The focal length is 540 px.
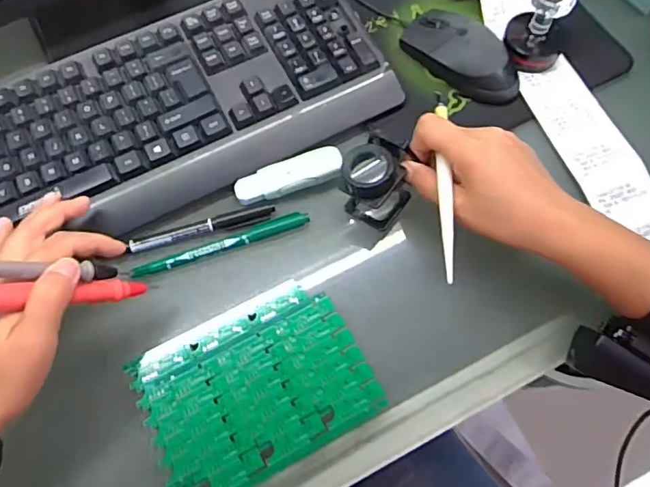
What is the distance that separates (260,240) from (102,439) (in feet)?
0.581

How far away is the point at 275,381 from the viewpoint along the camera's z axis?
0.364 meters

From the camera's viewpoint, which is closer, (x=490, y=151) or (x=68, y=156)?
(x=490, y=151)

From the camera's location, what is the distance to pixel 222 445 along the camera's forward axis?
350 millimetres

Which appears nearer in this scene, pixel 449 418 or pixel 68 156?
pixel 449 418

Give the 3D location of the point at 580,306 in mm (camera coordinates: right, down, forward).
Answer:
(180, 44, 384)

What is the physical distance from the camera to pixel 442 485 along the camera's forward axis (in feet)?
1.888

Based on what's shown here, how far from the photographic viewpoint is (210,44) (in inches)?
17.71

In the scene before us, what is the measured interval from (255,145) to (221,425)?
211 mm

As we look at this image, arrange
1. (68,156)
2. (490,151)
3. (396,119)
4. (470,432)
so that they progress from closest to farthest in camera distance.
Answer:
(490,151) → (68,156) → (396,119) → (470,432)

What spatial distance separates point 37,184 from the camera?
411 millimetres

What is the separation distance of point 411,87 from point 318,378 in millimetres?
264

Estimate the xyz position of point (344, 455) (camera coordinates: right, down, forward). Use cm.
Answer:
(1.3, 14.3, 37.6)

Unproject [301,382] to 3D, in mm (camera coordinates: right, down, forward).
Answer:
(-15, 92, 364)

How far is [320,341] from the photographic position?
37.2 centimetres

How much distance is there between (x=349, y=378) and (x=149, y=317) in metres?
0.160

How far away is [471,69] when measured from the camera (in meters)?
0.429

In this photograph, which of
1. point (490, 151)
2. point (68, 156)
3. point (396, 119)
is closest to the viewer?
point (490, 151)

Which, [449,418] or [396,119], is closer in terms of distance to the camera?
[449,418]

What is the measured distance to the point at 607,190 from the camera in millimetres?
427

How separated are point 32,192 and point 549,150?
1.356 ft

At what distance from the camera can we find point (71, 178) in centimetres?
41.4

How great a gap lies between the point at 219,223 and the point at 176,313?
0.248ft
